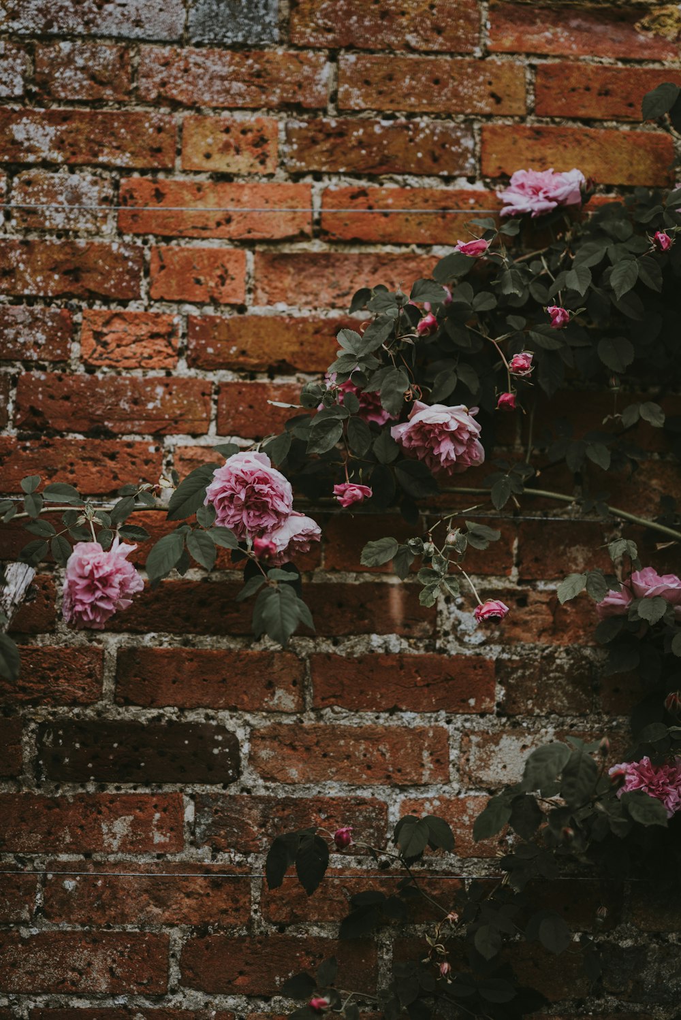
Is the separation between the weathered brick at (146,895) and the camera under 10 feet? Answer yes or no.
Yes
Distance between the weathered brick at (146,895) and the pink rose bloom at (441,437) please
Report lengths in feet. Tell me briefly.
Around 2.0 feet.
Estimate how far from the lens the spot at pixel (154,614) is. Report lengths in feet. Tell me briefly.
4.2 feet.
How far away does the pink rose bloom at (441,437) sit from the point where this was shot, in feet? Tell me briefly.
Looks like 4.0 feet.
